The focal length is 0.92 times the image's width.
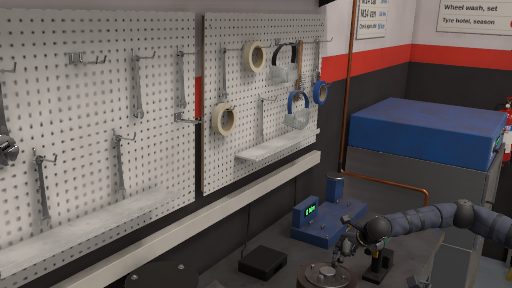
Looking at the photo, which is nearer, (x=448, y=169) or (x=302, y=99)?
(x=302, y=99)

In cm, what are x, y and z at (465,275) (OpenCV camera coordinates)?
(115.2, 72.3, 259.2)

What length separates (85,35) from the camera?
1120 mm

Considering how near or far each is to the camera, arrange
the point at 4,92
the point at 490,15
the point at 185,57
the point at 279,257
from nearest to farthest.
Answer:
1. the point at 4,92
2. the point at 185,57
3. the point at 279,257
4. the point at 490,15

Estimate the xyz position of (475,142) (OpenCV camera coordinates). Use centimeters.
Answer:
(112.6, -0.8, 241.6)

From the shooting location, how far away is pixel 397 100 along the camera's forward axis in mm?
3250

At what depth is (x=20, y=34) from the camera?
98.6cm

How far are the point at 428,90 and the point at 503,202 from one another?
3.320ft

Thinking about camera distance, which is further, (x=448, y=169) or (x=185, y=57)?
(x=448, y=169)

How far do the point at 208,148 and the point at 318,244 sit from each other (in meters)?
0.692

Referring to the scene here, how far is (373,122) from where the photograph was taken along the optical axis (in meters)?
2.686

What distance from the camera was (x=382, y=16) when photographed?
9.728 feet

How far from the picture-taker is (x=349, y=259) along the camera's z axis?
1.897m

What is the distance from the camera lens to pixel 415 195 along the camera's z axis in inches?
104.18

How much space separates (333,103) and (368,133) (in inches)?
12.54

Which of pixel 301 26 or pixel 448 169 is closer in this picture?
pixel 301 26

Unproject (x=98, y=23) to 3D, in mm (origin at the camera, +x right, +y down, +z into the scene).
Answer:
(-383, -293, 1145)

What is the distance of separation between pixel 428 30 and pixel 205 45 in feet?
8.525

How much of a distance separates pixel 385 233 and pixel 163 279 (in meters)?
0.667

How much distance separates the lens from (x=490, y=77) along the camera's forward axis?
3.419m

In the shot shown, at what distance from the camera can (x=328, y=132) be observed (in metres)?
2.574

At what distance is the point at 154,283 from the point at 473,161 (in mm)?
1828

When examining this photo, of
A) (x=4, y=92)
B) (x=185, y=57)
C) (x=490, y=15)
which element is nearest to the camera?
(x=4, y=92)
